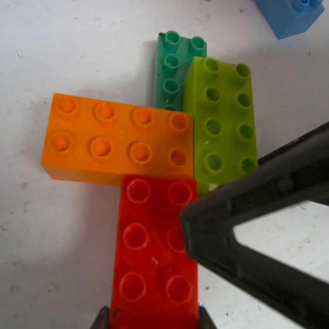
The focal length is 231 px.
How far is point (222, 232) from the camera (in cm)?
6.1
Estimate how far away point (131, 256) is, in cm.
8.6
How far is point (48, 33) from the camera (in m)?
0.150
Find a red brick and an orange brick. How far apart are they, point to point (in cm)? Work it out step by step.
Red brick: at (155, 257), depth ~ 8.6 cm
Orange brick: at (116, 136), depth ~ 9.9 cm
Gap in the image plane ~ 4.8 cm
Depth gap = 9.9 - 8.6 = 1.3 cm
Distance = sqrt(gap in the image plane**2 + depth gap**2) = sqrt(4.8**2 + 1.3**2) = 5.0 cm
